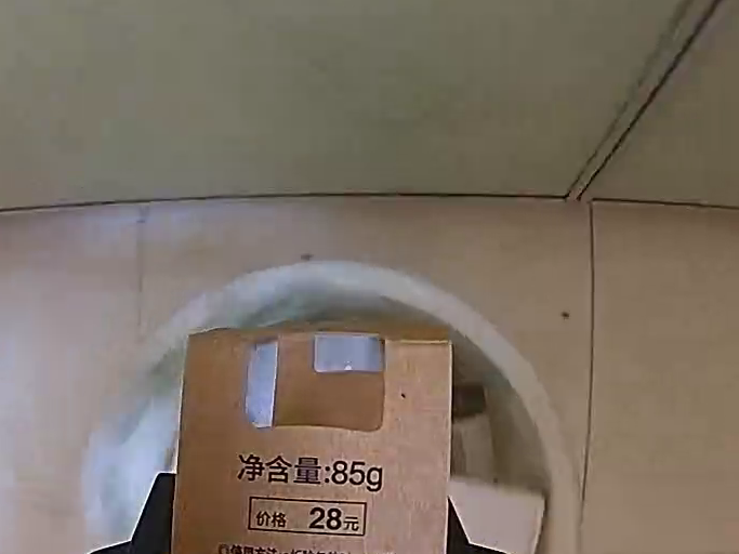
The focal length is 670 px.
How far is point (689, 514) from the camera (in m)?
0.357
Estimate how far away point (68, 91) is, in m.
0.205
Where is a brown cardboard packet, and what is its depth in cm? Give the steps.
Position in the image: (311, 549)
Endpoints: (172, 540), (445, 548)
Apparent size = sqrt((445 - 172)^2 + (548 - 540)^2) = 273 px
Actual size: about 3.8 cm
Distance = focal length * actual size / apparent size = 670 * 3.8 / 273 = 9.3 cm
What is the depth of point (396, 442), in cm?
9.0
